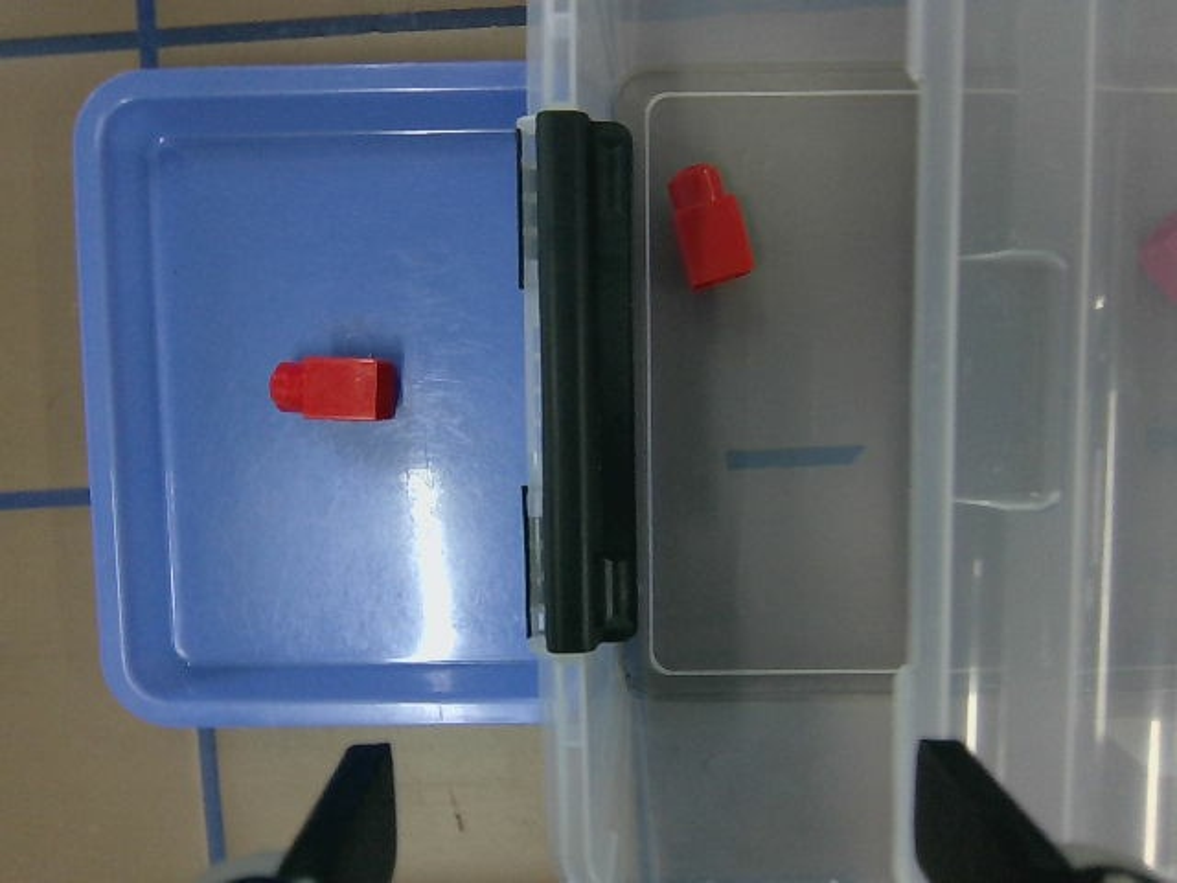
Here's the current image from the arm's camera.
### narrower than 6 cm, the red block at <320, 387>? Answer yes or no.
Yes.

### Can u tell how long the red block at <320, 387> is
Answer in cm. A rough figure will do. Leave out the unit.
6

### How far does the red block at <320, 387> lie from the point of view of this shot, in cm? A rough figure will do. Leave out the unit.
43

